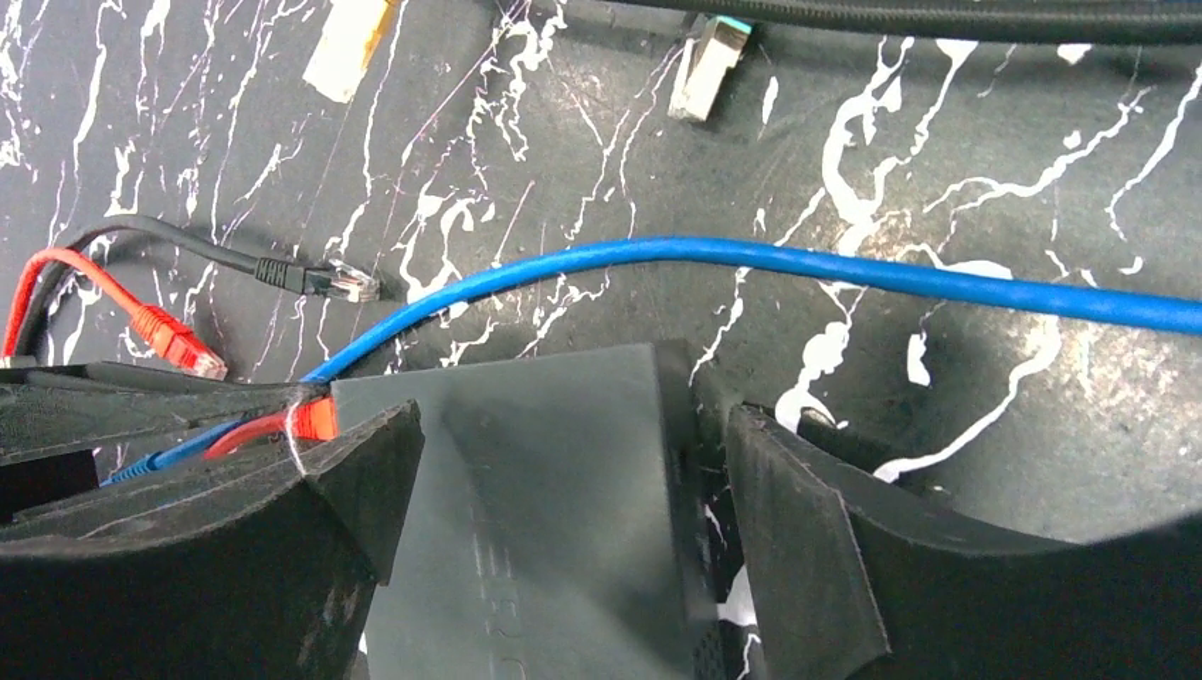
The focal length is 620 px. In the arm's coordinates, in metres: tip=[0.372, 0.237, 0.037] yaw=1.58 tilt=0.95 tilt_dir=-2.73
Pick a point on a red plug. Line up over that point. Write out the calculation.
Red plug: pixel (177, 346)
Spot straight below the gripper: (569, 418)
Error right in the picture ≈ -0.188 m
Error up in the picture ≈ 0.016 m
Picture right, in the arm's axes = (cos(yaw), sin(yaw)) = (cos(1.58), sin(1.58)) = (-0.009, 1.000)
Picture up, in the arm's axes = (-sin(yaw), cos(yaw)) = (-1.000, -0.009)
Move = error right × picture right + error up × picture up = -0.188 × (-0.009, 1.000) + 0.016 × (-1.000, -0.009) = (-0.014, -0.188) m
New position = tip + move = (0.372, 0.237) + (-0.014, -0.188) = (0.358, 0.049) m
Length of the move = √((-0.014)² + (-0.188)²) = 0.189 m
Lined up before moving (within 0.02 m)? 0.189 ≥ 0.02, so no
